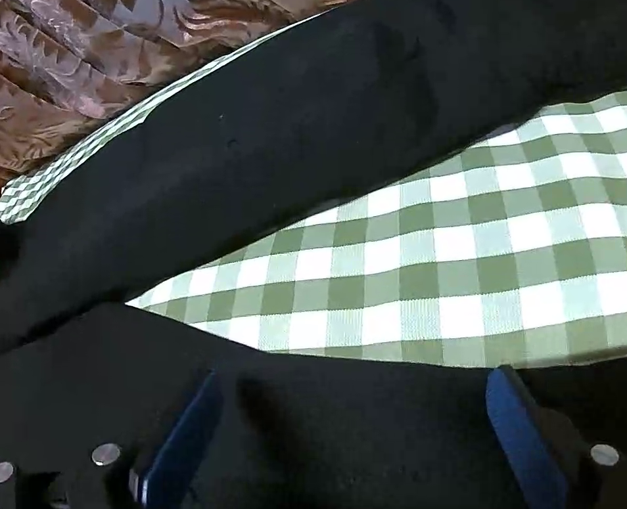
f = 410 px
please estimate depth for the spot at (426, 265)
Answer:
144mm
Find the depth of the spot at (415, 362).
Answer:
127mm
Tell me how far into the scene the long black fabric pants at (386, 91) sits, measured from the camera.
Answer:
170mm
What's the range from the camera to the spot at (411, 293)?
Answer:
141mm
